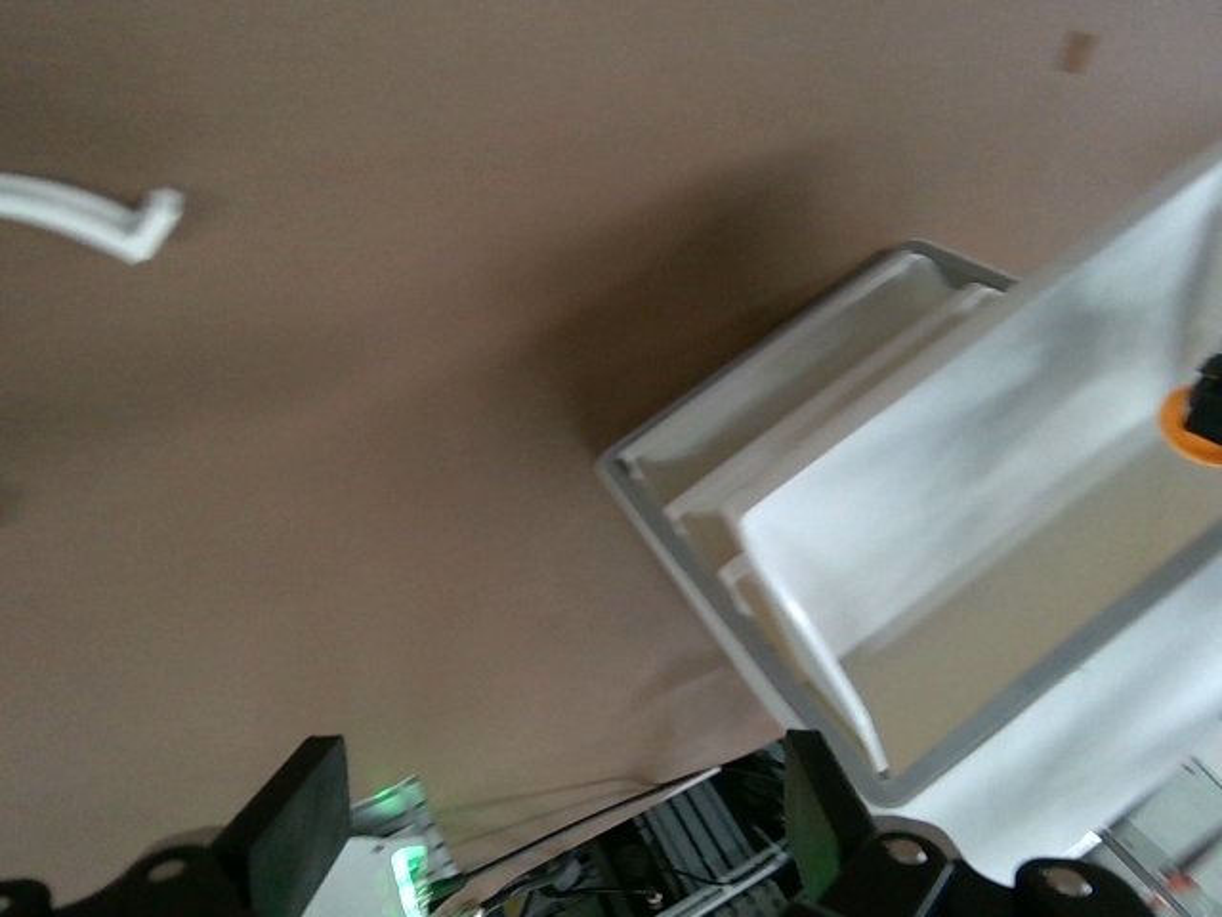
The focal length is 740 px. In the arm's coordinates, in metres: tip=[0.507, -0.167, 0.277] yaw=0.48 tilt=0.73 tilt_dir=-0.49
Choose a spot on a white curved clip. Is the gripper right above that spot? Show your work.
White curved clip: pixel (128, 234)
Where the gripper would land: (333, 281)
Error right in the image: about -0.073 m
Error up in the image: about 0.045 m
Image right, in the arm's axes = (cos(yaw), sin(yaw)) = (cos(0.48), sin(0.48)) = (0.887, 0.462)
Image up, in the arm's axes = (-sin(yaw), cos(yaw)) = (-0.462, 0.887)
Move = error right * image right + error up * image up = -0.073 * (0.887, 0.462) + 0.045 * (-0.462, 0.887) = (-0.086, 0.006) m
Target = tip + move = (0.507, -0.167) + (-0.086, 0.006) = (0.421, -0.161) m
Length of the move = sqrt((-0.086)^2 + 0.006^2) = 0.086 m
Lined up (within 0.02 m)? 0.086 >= 0.02, so no
